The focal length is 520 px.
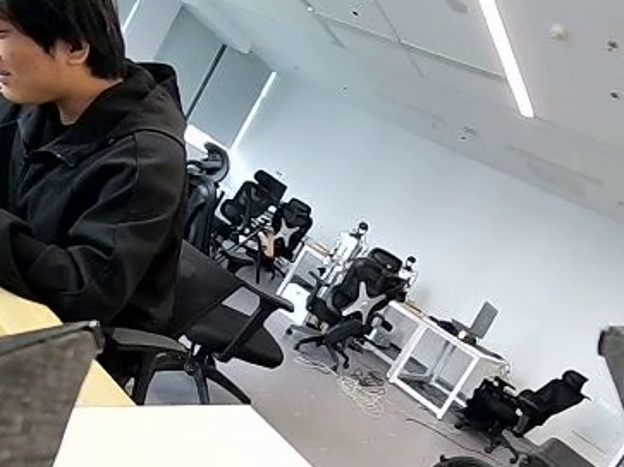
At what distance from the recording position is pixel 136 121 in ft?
2.930

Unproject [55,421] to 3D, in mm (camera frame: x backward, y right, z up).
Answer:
(-74, -37, -27)

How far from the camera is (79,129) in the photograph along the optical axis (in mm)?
883

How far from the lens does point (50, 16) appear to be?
2.699ft

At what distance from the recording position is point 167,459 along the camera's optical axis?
0.523 meters

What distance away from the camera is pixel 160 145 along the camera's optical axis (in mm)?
879

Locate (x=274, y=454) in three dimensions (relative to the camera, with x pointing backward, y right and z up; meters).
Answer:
(-0.648, -0.049, -0.285)

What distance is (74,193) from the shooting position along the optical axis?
0.830 m

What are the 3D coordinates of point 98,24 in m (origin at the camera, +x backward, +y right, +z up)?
(-0.868, -0.328, 0.319)

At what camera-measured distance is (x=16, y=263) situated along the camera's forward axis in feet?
2.401

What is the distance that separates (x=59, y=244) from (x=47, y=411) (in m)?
0.841

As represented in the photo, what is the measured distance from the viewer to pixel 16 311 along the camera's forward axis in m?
0.689

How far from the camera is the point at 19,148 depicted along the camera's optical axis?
2.974 ft
